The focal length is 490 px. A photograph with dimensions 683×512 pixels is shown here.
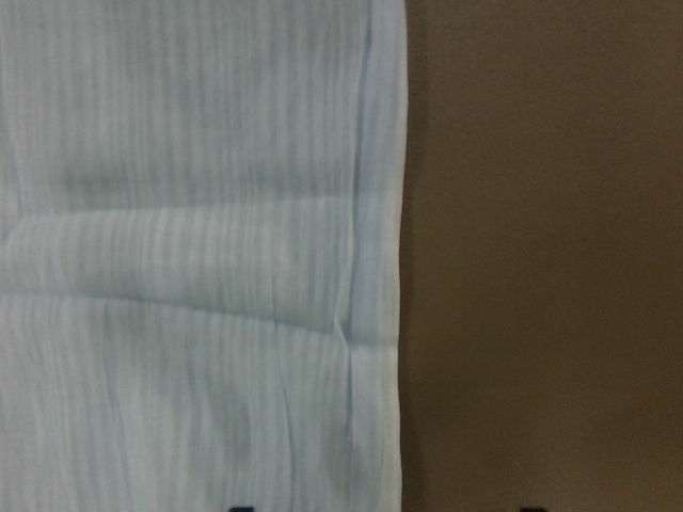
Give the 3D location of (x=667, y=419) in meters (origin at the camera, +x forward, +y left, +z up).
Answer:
(0.155, -0.102, -0.052)

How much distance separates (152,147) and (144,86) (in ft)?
0.061

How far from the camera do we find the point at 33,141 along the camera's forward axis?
0.156 metres

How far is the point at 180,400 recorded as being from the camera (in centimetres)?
16.3

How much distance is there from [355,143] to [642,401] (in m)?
0.121

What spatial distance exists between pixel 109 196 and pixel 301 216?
0.203 feet

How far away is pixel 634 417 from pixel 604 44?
0.114 meters

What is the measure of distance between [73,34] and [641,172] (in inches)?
6.97

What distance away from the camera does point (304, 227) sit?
0.153 metres

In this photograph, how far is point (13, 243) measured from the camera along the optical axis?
0.527ft

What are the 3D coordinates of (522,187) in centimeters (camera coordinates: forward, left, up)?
(14.9, -5.4, 2.0)

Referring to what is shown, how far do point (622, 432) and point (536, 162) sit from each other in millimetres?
90

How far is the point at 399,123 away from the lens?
14.6 cm

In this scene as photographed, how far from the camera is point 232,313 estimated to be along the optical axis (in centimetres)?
15.8

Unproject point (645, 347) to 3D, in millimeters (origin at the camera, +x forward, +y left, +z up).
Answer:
(152, -93, -29)

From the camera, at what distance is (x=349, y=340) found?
0.509 ft

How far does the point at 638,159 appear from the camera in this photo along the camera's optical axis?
0.145m

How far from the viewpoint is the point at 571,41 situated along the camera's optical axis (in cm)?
14.3

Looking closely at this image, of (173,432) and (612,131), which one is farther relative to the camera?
(173,432)
